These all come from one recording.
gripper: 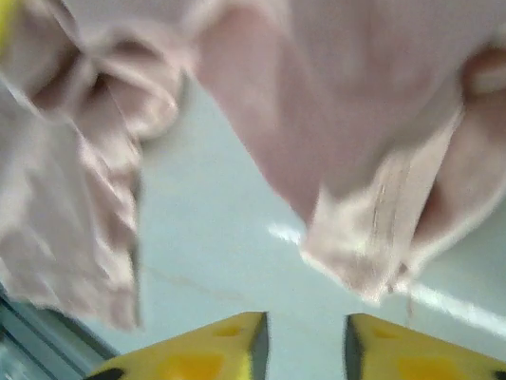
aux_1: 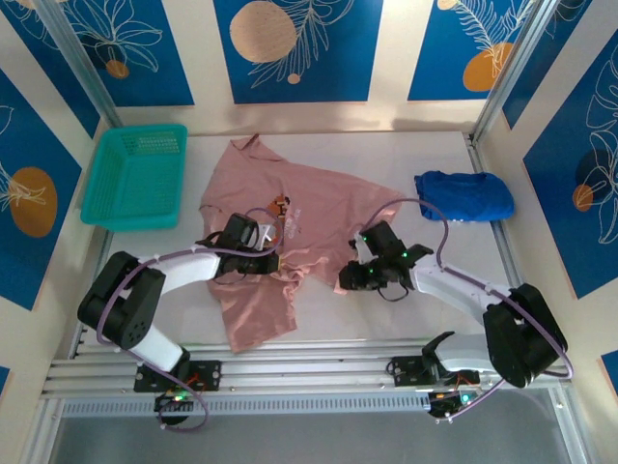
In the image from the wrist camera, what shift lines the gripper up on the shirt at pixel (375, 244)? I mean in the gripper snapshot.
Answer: 0.022 m right, 0.003 m up
